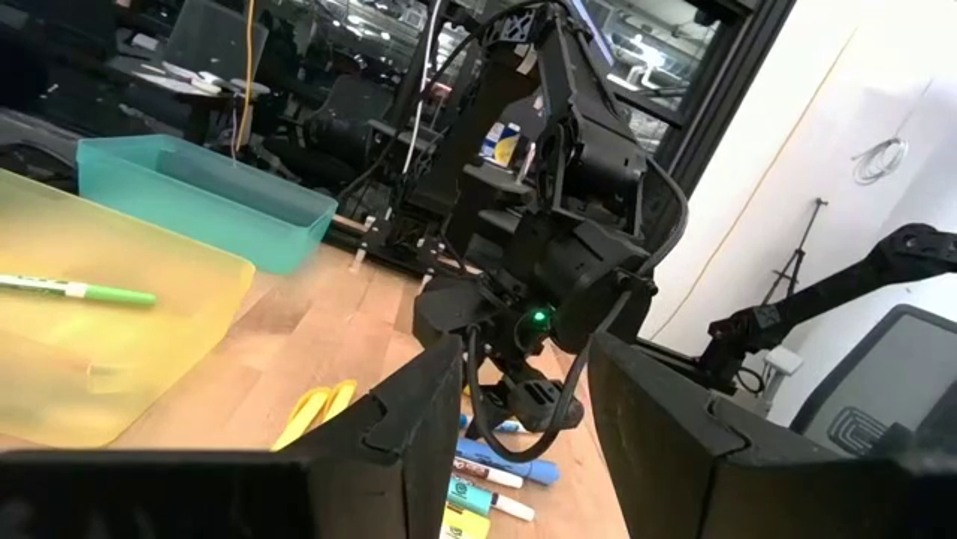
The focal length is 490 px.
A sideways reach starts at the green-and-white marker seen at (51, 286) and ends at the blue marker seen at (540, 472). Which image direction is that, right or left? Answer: right
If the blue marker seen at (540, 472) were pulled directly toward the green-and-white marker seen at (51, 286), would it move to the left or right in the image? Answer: left
